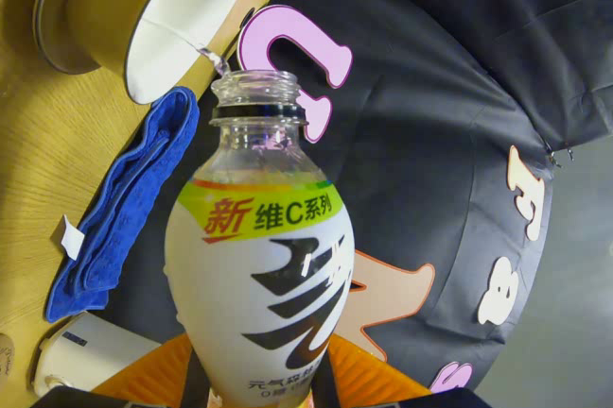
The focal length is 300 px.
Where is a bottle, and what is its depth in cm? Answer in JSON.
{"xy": [258, 236], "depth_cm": 7.7}
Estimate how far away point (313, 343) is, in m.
0.087
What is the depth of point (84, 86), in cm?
20.7
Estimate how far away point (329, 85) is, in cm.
74.0
